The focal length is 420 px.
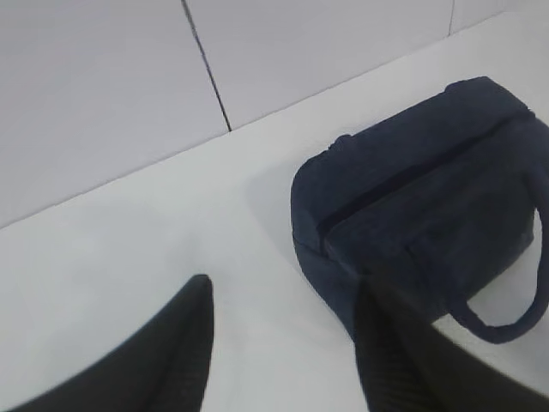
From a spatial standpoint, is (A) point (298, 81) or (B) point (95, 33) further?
(A) point (298, 81)

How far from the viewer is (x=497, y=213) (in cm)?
32.1

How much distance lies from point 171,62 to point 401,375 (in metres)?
0.505

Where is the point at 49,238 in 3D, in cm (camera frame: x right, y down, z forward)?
(-30.1, 6.2, 56.8)

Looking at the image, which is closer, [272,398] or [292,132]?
[272,398]

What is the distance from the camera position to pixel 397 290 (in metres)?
0.310

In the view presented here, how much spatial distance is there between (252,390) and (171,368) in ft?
1.210

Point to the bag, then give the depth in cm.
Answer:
[420,198], 31.6 cm

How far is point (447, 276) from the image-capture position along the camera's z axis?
0.296 metres

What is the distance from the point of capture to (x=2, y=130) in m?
0.490

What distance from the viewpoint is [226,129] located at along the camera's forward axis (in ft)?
2.079

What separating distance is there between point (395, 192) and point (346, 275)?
0.255ft

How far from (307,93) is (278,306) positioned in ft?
1.127

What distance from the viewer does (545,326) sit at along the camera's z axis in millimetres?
403

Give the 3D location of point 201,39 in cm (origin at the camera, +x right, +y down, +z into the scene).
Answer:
(-9.0, -18.7, 51.9)

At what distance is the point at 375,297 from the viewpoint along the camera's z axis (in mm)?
99

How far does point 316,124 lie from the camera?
0.614 meters
